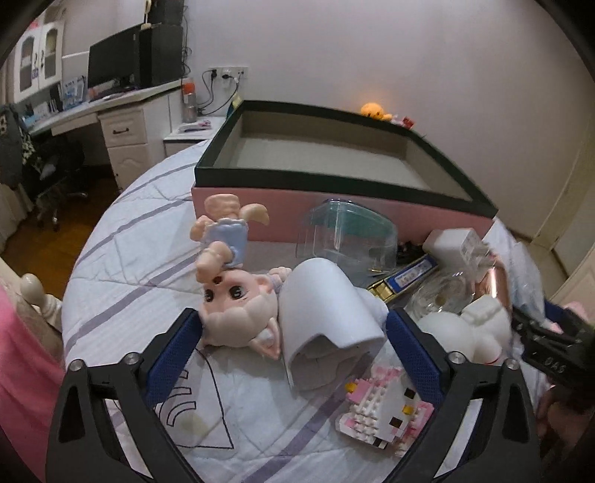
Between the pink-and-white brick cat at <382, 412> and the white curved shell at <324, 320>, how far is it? 5.3 cm
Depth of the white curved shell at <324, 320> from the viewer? 8.8 cm
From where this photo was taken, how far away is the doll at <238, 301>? 9.8 cm
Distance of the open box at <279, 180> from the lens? 13.9 cm
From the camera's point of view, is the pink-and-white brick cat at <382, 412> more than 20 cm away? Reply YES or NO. NO
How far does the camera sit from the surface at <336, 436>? 8.1 cm
